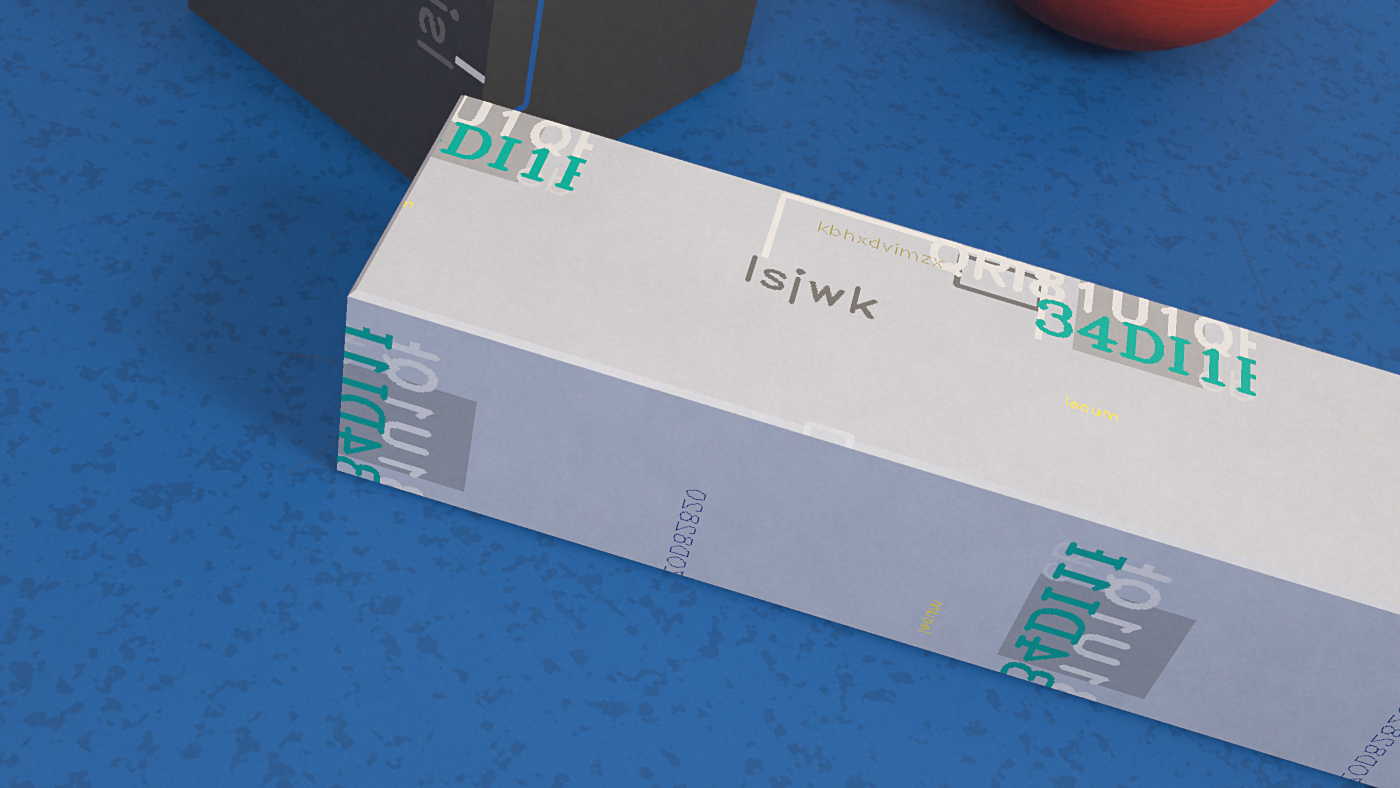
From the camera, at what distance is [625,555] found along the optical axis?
25.7 cm

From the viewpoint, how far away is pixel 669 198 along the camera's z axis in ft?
0.844

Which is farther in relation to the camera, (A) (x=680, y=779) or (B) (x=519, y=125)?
(B) (x=519, y=125)

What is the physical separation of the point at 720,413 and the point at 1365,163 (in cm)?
19.4

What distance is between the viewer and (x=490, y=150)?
25.7 centimetres

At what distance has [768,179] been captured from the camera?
0.324 meters

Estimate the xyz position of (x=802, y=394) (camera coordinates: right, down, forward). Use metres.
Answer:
(0.014, 0.000, 0.235)

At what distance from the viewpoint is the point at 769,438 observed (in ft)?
0.765

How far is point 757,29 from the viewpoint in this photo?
13.99 inches

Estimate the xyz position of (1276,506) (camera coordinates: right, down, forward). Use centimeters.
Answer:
(7.7, 1.5, 23.7)

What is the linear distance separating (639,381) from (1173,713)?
3.61 inches

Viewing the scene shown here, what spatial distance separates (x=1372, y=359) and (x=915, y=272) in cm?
11.2

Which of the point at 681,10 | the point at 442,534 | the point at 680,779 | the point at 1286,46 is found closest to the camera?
the point at 680,779

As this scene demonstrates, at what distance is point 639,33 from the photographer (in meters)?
0.306

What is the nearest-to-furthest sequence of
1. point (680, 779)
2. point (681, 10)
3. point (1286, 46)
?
point (680, 779)
point (681, 10)
point (1286, 46)

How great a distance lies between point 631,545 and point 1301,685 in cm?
9.5

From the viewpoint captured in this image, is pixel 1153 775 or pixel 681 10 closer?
pixel 1153 775

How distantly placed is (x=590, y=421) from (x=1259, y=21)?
0.741 ft

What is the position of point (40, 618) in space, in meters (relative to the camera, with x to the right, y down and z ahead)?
(-0.087, 0.030, 0.233)

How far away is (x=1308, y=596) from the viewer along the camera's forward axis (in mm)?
231

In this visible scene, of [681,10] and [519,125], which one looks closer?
[519,125]

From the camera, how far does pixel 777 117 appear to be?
33.7 cm

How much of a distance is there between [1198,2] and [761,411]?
0.524 feet
